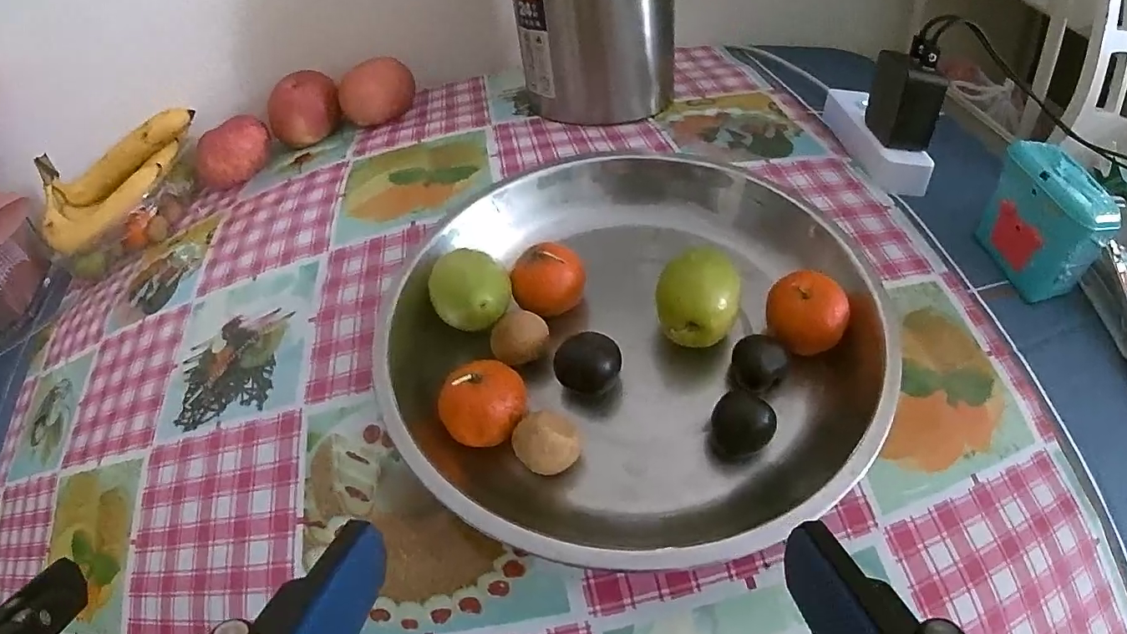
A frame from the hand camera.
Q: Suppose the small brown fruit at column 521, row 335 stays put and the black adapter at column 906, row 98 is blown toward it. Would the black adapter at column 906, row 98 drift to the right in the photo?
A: no
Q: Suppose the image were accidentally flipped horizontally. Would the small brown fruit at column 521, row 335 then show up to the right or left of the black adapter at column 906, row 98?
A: right
